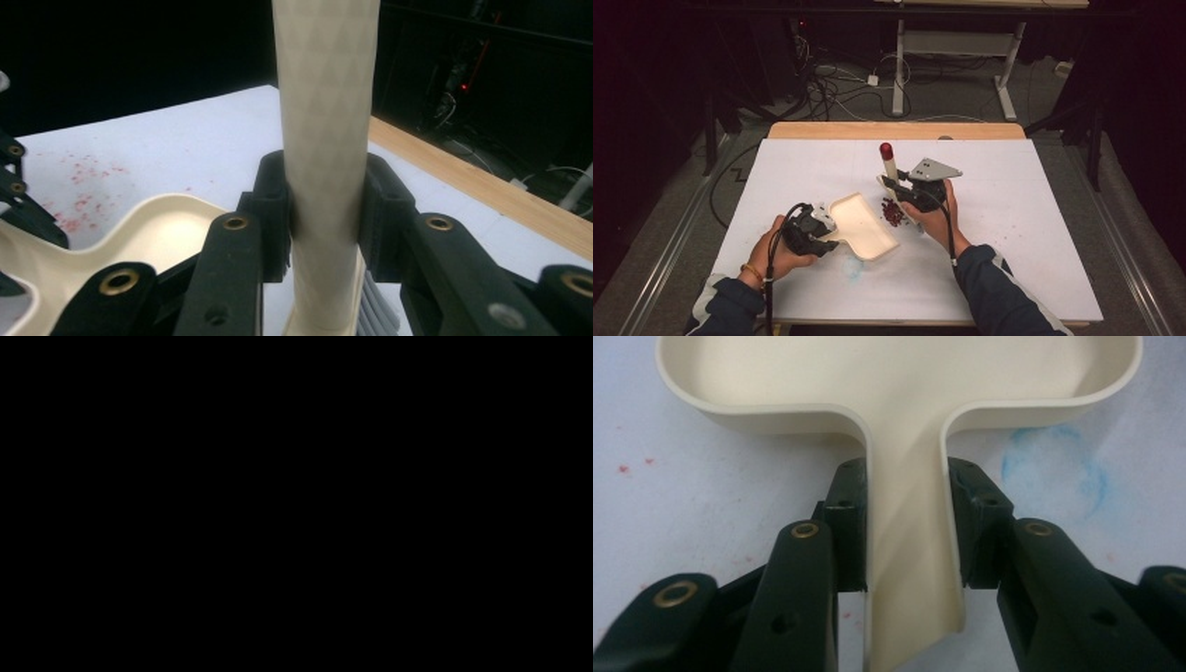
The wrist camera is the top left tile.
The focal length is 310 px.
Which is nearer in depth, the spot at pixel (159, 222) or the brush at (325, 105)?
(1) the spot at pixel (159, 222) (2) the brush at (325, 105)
(2) the brush at (325, 105)

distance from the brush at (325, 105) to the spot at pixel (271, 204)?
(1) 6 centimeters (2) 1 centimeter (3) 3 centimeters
(3) 3 centimeters

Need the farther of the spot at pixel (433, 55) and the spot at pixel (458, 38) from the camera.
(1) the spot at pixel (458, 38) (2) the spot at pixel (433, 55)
(1) the spot at pixel (458, 38)

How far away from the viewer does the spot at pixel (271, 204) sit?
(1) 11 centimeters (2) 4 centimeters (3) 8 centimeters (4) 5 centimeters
(3) 8 centimeters

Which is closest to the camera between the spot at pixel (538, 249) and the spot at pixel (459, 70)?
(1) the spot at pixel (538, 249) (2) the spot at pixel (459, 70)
(1) the spot at pixel (538, 249)

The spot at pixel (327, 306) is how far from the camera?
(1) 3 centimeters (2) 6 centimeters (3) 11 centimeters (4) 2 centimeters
(3) 11 centimeters

